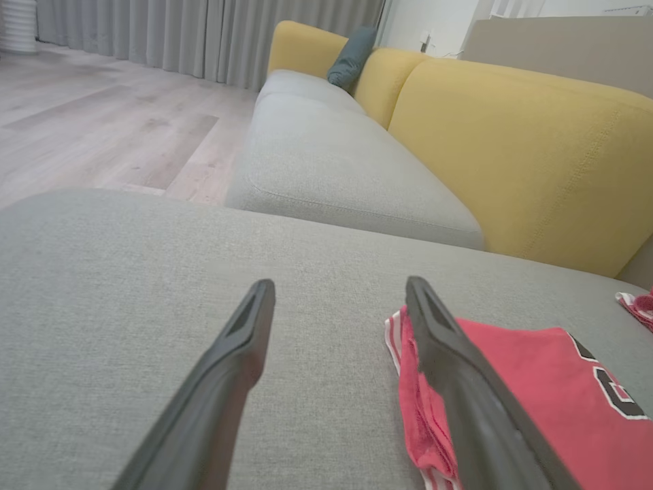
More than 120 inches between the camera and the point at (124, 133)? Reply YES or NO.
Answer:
NO
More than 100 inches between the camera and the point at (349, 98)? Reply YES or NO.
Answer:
NO
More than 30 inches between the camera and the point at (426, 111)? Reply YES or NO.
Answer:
YES
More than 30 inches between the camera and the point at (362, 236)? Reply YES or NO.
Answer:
NO
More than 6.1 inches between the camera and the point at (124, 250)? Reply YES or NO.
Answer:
YES
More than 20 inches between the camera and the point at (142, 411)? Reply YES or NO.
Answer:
NO
